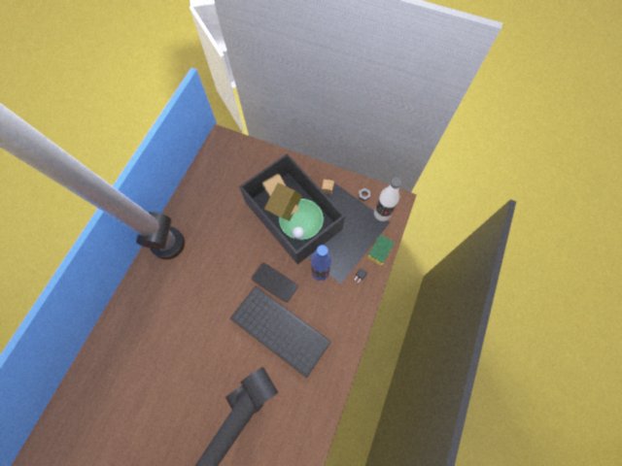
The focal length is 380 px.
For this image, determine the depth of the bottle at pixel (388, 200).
1.18 metres or so.
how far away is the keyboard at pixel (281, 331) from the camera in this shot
I'd say 1.17 metres.
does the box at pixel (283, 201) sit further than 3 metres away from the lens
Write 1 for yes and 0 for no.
0
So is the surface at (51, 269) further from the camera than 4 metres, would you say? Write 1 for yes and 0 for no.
0
